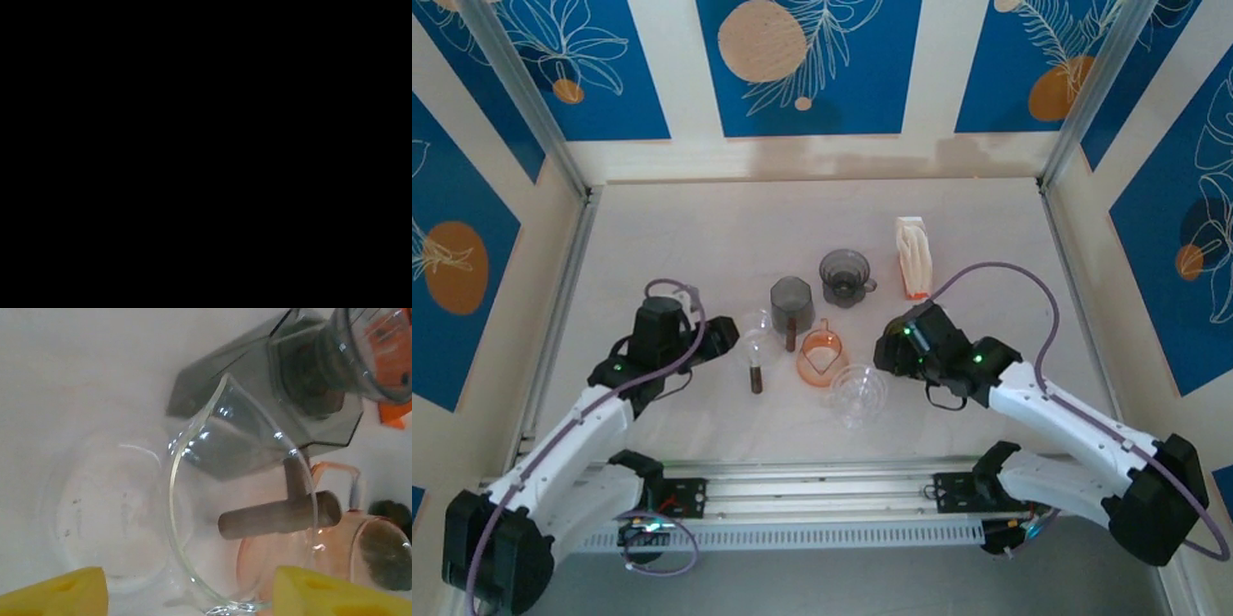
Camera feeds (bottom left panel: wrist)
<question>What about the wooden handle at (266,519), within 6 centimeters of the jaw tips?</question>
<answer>Nope</answer>
